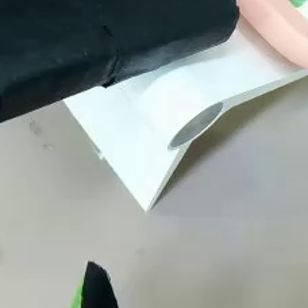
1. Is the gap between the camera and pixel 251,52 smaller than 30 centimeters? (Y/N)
Y
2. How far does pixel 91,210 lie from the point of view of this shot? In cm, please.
Somewhere near 25.8 centimeters.
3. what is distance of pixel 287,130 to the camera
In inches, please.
Estimated at 9.2 inches.
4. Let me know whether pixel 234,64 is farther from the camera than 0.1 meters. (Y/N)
Y
